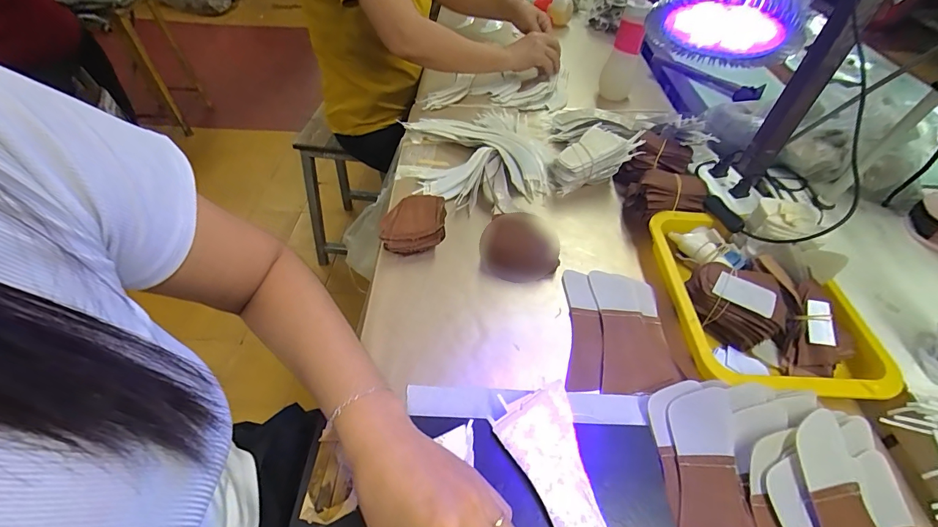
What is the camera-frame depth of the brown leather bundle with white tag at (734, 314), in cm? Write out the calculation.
Opposite edges: (693, 306), (787, 307)
Actual size across the view ~ 10.5 cm
Size in the image = sqrt((787 - 693)**2 + (307 - 306)**2) = 94 px
Focal length ~ 410 px
Distance from the camera = focal length * actual size / size in the image = 410 * 10.5 / 94 = 45.8 cm
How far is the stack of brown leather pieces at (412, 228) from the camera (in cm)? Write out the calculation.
Opposite edges: (380, 225), (444, 225)
Actual size across the view ~ 8.7 cm
Size in the image = 444 - 380 = 64 px
Distance from the camera = focal length * actual size / size in the image = 410 * 8.7 / 64 = 55.7 cm
